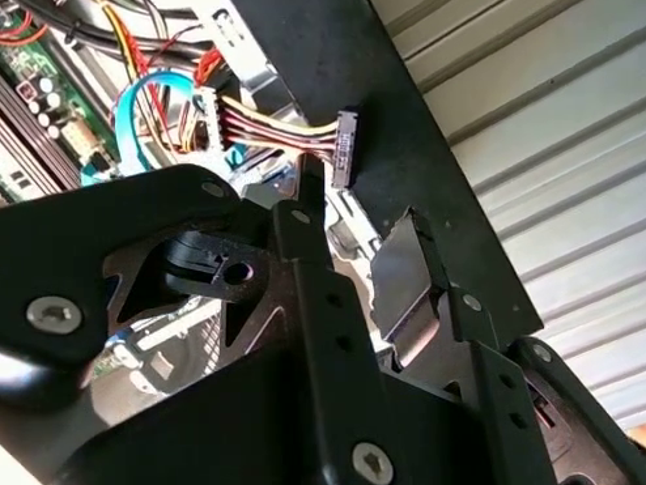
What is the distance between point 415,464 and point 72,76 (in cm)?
34.5

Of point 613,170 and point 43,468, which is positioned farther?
point 613,170

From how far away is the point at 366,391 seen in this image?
0.248 ft

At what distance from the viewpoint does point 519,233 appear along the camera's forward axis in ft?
1.21

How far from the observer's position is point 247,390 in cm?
7.5

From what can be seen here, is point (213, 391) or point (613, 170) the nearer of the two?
point (213, 391)

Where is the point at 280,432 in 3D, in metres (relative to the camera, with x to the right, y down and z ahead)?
(-0.006, 0.026, 0.071)

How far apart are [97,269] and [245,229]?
0.135 ft

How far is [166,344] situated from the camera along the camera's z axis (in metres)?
0.27

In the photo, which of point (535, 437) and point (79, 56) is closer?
point (535, 437)

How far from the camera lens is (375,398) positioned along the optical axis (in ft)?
0.25

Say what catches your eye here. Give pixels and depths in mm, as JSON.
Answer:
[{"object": "black power connector", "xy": [347, 149], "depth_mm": 157}]

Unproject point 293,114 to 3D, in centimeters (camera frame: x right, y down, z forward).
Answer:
(-1.0, -4.3, 17.5)

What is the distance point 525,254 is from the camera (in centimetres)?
37.4

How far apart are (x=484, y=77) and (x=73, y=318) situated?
1.017 feet

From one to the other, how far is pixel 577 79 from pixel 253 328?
30.0 cm

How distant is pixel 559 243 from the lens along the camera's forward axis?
14.47 inches

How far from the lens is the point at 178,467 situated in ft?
0.20
